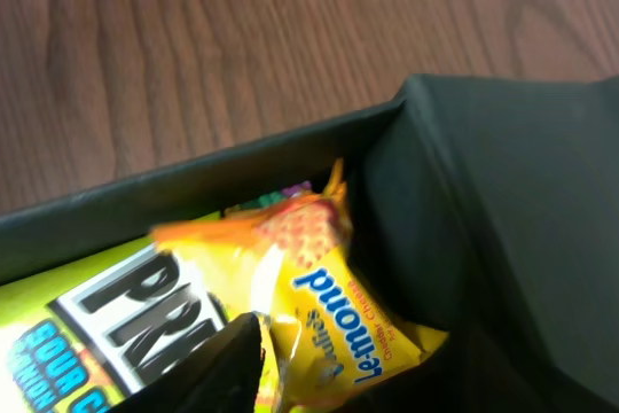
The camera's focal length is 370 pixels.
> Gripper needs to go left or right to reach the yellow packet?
Left
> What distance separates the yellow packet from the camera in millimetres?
Approx. 99mm
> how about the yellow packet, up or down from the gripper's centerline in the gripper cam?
Up
